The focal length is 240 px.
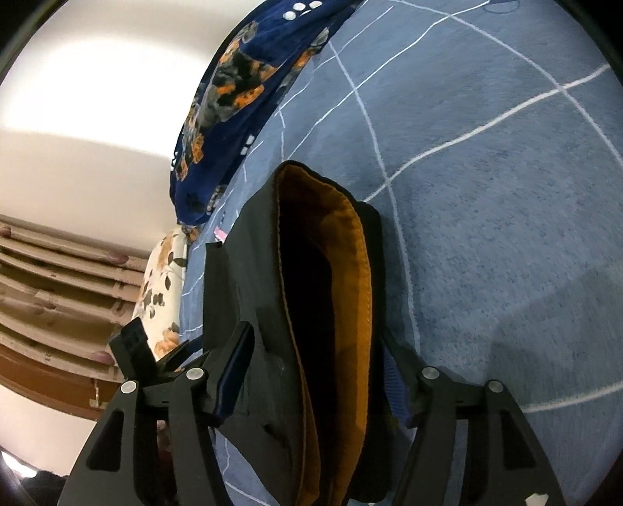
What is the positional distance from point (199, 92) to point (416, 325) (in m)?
0.61

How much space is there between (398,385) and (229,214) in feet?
1.31

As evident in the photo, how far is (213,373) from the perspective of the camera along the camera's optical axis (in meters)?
0.08

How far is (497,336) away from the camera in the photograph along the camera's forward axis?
0.07 meters

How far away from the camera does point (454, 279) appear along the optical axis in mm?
88

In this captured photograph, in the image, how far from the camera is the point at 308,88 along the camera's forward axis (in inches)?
10.12

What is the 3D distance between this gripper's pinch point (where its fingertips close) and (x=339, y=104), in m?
0.20

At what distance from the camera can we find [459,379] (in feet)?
0.24

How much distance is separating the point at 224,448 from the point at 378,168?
33.4 cm

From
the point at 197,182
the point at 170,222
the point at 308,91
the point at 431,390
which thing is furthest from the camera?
the point at 170,222

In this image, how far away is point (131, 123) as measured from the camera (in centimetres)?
45.7

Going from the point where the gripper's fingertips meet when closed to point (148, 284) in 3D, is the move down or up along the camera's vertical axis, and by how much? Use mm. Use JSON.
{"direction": "down", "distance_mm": 50}

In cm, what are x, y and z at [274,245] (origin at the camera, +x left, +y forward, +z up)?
(1.4, 9.7, 0.8)

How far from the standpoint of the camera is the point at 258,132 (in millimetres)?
386

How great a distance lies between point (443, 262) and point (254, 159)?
0.34 metres

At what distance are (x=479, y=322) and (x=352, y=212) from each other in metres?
0.07

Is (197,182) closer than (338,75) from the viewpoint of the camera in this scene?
No

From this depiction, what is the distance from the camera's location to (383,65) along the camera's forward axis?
0.14 m

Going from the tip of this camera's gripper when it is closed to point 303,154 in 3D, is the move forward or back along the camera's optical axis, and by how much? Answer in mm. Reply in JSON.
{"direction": "forward", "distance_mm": 93}

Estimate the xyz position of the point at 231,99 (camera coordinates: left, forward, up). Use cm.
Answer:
(13.6, 32.9, 28.6)

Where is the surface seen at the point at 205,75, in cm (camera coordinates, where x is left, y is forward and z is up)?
(23.1, 36.8, 41.9)

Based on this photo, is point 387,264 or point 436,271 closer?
point 436,271

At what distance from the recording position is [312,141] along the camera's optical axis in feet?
0.70

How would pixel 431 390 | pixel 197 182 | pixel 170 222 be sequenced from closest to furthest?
pixel 431 390
pixel 197 182
pixel 170 222

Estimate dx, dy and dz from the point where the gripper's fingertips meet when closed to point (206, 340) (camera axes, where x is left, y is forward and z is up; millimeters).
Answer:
(155, 193, -77)

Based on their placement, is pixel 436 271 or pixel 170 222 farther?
pixel 170 222

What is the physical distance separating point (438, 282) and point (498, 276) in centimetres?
2.8
